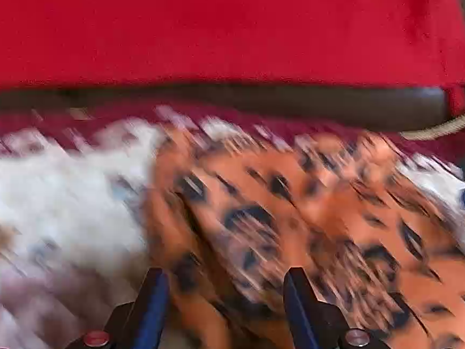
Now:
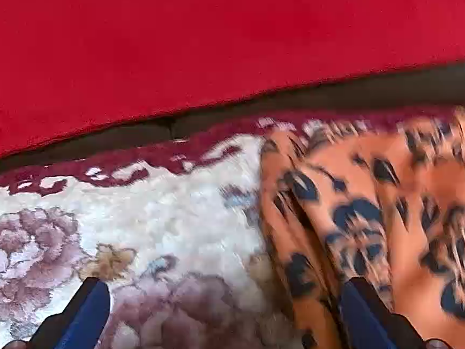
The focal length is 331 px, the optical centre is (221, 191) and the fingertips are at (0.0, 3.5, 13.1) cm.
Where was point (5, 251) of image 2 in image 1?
out of view
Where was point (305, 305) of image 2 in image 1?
[193, 306]
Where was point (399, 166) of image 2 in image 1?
[293, 186]
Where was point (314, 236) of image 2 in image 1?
[203, 239]
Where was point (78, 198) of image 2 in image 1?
out of view
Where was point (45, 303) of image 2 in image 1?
out of view
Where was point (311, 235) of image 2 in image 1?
[200, 237]
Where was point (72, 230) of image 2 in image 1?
out of view
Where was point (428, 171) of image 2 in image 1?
[321, 196]
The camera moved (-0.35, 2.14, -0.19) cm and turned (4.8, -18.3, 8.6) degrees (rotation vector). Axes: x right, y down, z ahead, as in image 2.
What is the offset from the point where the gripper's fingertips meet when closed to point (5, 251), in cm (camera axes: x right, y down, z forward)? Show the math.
In image 1: out of view, so can't triangulate
Estimated depth ≈ 26.1 cm
Right of the camera ≈ -20.5 cm
Down from the camera ≈ 5.7 cm
From the fingertips = (right, down, depth) - fingertips = (-20.5, 5.7, 26.1) - (0.0, 3.5, 13.1) = (-20.5, 2.2, 13.0) cm
Would closing now pinch that exact spot? no
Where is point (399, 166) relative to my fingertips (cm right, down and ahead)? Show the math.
In image 1: (293, 186)
Lens distortion: too large to triangulate
Estimated depth ≈ 20.5 cm
Right of the camera ≈ 12.3 cm
Down from the camera ≈ -1.8 cm
From the fingertips = (right, down, depth) - fingertips = (12.3, -1.8, 20.5) - (0.0, 3.5, 13.1) = (12.3, -5.3, 7.4) cm
Would closing now pinch that exact spot? no
